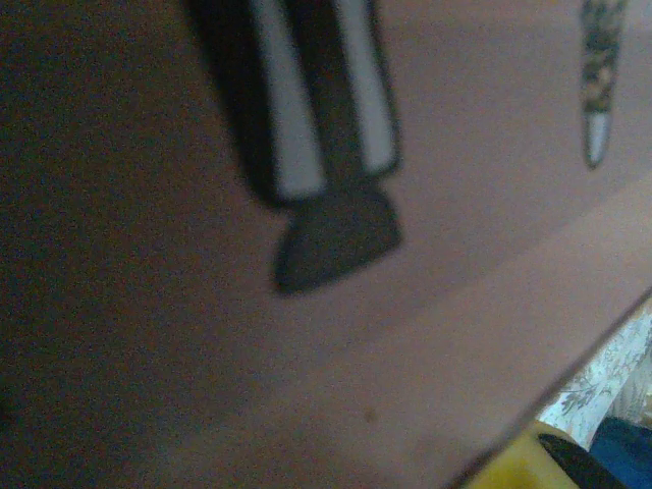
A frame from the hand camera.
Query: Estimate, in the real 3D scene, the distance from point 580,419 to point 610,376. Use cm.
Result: Approximately 5.8 centimetres.
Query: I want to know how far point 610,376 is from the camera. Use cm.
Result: Approximately 34.4 centimetres.
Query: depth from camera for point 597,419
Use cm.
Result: Approximately 34.5 centimetres.
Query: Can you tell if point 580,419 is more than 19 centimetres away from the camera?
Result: Yes.
